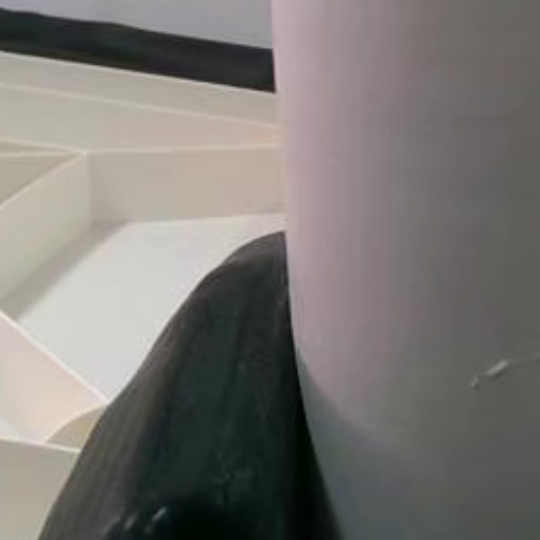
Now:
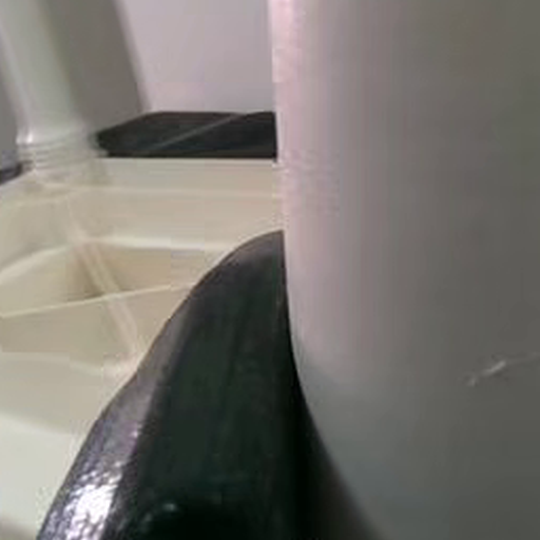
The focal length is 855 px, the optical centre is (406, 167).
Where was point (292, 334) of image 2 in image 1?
on the gripper
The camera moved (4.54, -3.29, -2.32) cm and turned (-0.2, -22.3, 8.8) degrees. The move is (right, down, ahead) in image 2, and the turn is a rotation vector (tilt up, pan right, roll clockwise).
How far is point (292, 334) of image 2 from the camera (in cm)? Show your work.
Same point in image 1: it moves with the camera, so can't triangulate
Estimated depth ~ 6.8 cm
